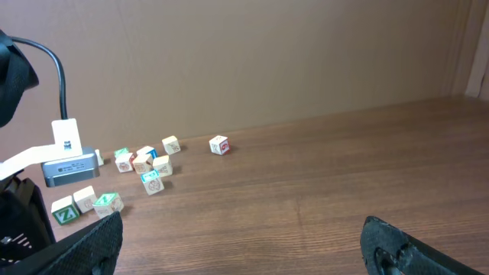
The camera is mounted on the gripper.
Along the approach vector, what's the offset from the TCP to the cube at 65,213?
[a] 11.6 cm
[b] 24.3 cm
[c] 107.3 cm
[d] 51.1 cm
[b]
Measure the sideways offset of the cube at 65,213 from the jaws.
[a] right by 29.4 cm
[b] left by 29.4 cm
[b]
